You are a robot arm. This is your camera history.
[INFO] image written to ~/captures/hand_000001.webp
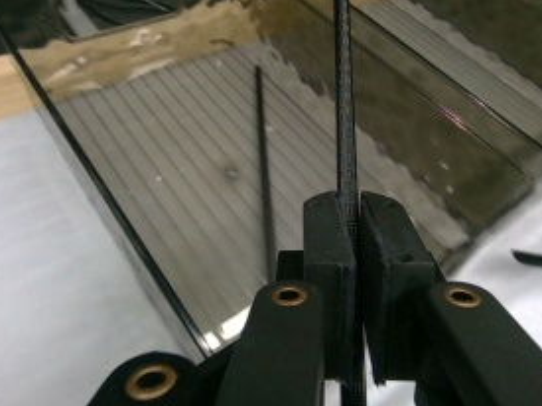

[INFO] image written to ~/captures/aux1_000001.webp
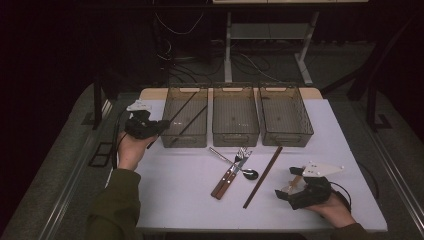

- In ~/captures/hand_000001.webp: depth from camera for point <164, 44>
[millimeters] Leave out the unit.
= 321
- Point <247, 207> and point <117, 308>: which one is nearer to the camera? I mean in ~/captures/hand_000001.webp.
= point <117, 308>
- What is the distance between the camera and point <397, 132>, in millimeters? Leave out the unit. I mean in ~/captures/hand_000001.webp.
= 239
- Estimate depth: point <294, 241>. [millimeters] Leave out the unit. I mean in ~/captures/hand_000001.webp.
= 241
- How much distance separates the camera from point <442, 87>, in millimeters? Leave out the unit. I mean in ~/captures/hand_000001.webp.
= 217
